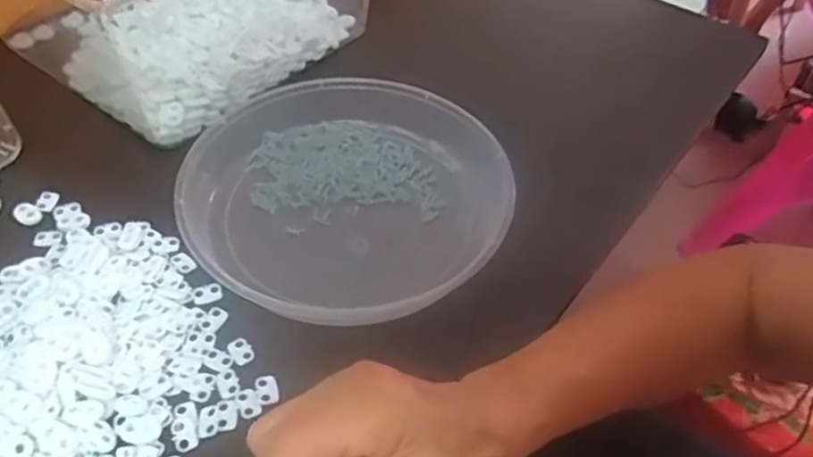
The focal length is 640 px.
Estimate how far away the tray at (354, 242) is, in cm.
47.3
